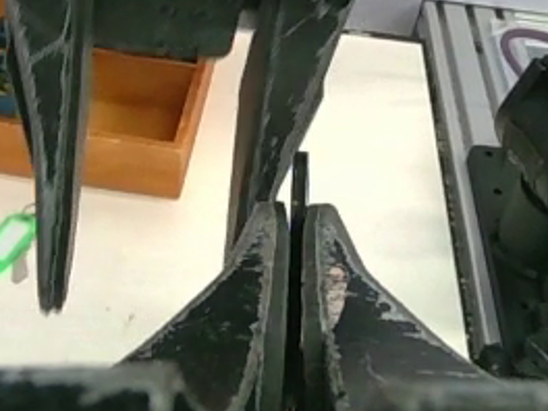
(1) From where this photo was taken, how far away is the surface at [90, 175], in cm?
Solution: 55.1
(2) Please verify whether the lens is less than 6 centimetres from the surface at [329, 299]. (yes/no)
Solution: No.
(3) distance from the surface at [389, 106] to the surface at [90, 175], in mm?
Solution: 251
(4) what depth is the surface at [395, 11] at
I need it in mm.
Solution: 783
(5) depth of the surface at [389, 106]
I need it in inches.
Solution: 26.0
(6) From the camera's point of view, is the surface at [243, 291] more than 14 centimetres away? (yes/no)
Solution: No.
